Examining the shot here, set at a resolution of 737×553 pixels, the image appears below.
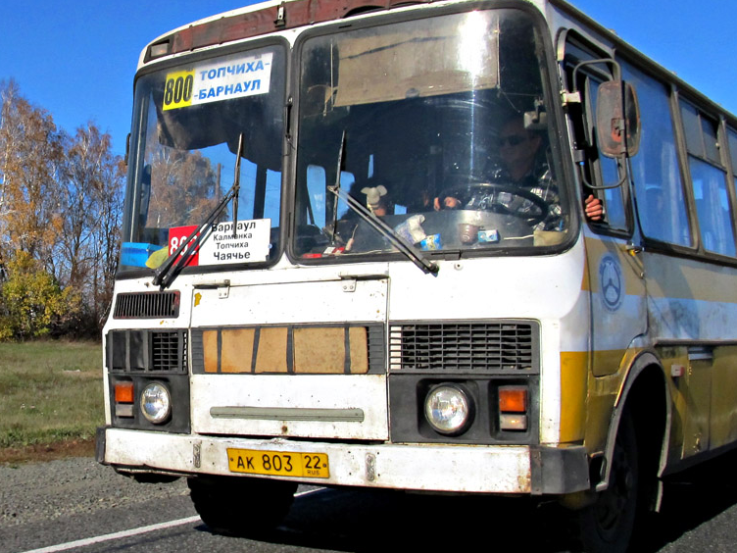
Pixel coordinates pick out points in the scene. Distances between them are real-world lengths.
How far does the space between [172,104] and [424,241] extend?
200 cm

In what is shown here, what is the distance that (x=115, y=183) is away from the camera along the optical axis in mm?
59294

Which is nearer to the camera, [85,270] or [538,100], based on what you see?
[538,100]

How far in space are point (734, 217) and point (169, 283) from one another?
15.7 feet

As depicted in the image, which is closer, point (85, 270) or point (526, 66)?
point (526, 66)

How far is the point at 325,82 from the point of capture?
217 inches

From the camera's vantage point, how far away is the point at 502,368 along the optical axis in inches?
189

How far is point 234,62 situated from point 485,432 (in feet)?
8.55

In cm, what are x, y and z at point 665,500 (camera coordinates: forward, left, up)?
(821, -238, -179)

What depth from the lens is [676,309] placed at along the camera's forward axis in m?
6.33

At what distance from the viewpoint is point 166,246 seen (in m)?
5.90

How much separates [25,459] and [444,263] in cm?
719

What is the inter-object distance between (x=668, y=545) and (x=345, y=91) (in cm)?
345

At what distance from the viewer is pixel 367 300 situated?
5104 millimetres

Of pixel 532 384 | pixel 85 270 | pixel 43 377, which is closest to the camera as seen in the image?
pixel 532 384

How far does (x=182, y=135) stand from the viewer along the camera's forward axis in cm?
605

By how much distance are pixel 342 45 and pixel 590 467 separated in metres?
2.56

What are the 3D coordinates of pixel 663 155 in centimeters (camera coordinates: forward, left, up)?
(680, -195, 80)

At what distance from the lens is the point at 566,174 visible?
504 cm

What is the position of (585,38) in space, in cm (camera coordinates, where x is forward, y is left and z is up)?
(555, -118, 129)

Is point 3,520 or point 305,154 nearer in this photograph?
point 305,154

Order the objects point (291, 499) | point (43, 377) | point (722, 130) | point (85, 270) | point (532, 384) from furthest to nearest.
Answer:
point (85, 270) → point (43, 377) → point (722, 130) → point (291, 499) → point (532, 384)

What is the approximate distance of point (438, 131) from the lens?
5.18m
